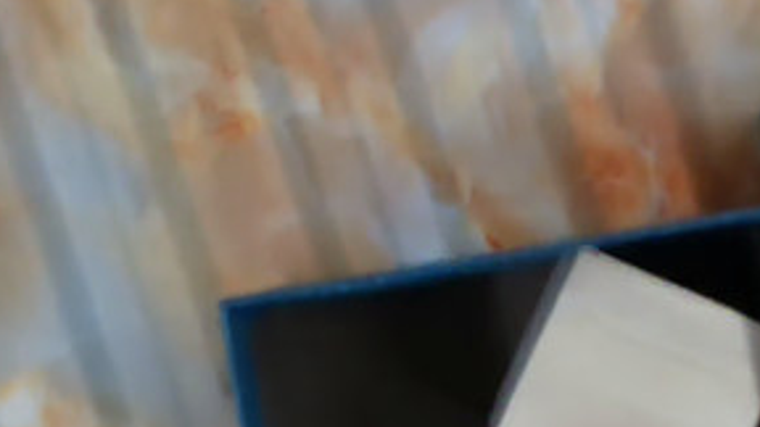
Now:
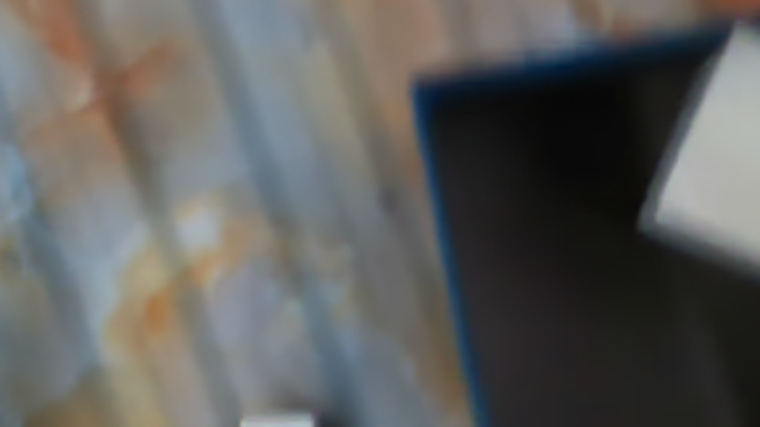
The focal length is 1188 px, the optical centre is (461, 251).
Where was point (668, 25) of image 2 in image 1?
[532, 202]
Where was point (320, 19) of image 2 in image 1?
[155, 184]
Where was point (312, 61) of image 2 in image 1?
[146, 230]
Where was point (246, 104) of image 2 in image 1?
[73, 274]
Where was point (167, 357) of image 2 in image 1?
out of view
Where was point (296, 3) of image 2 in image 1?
[129, 166]
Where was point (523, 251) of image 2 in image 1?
out of view
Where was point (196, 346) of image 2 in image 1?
out of view
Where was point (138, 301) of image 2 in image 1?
out of view
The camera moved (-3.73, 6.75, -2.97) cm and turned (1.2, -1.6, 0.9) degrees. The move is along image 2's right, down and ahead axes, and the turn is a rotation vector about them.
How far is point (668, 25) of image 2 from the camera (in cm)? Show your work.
In image 1: (532, 202)
Lens distortion: small
With the camera's turn undone = (532, 202) rotated by (-1.2, 1.6, -0.9) degrees = (565, 225)
Disparity in y = 225 − 25 = 200 px
Pixels from centre = 225 − 251 = -26 px
Depth = (focal length × move down − pixels from centre × move ahead) / disparity = (1188 × 6.75 − (-26) × (-2.97)) / 200 = (8019 − 77.22) / 200 = 7941.78 / 200 = 39.7 cm
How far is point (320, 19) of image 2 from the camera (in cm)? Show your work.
In image 1: (155, 184)
Lens distortion: small
With the camera's turn undone = (155, 184) rotated by (-1.2, 1.6, -0.9) degrees = (190, 214)
Disparity in y = 214 − 19 = 195 px
Pixels from centre = 214 − 251 = -37 px
Depth = (focal length × move down − pixels from centre × move ahead) / disparity = (1188 × 6.75 − (-37) × (-2.97)) / 195 = (8019 − 109.89) / 195 = 7909.11 / 195 = 40.6 cm
